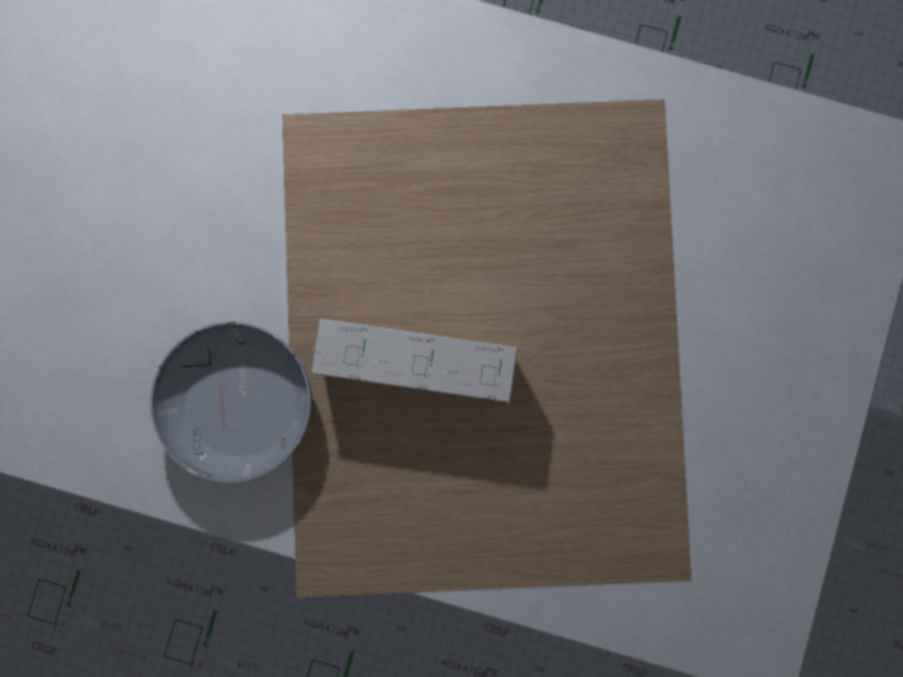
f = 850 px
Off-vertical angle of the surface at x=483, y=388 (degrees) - 90°
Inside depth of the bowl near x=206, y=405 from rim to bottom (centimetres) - 3.4cm
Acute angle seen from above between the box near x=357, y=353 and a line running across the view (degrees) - 8°
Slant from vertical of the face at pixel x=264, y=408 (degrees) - 90°
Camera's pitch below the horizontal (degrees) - 87°
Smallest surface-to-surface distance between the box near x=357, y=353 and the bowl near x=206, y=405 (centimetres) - 0.8cm
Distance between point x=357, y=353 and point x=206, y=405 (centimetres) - 15.0cm
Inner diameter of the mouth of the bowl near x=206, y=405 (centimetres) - 12.5cm
